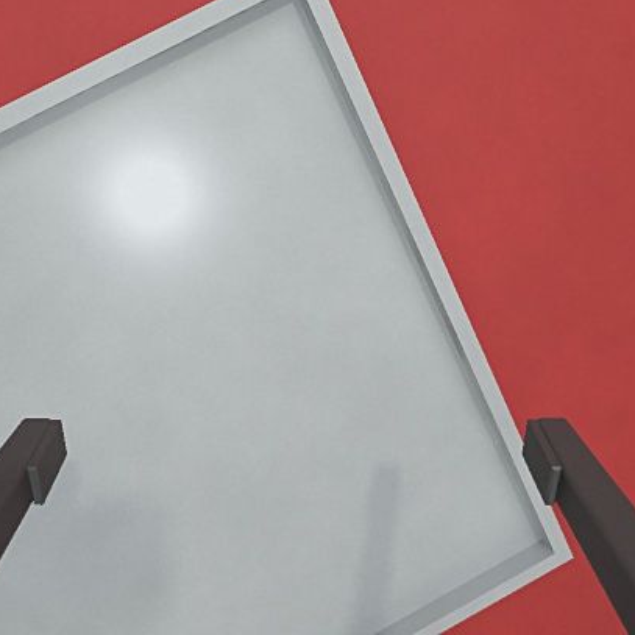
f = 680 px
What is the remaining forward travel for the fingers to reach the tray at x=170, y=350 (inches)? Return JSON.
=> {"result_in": 3.3}
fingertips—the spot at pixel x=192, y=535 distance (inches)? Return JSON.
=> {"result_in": 5.0}
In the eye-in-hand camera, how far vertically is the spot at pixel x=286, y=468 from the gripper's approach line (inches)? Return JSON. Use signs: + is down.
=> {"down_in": 3.1}
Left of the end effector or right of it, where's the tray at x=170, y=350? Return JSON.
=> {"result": "left"}
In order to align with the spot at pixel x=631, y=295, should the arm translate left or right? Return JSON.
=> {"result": "right"}
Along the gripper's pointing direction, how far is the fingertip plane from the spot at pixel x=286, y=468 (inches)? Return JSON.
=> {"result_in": 3.2}
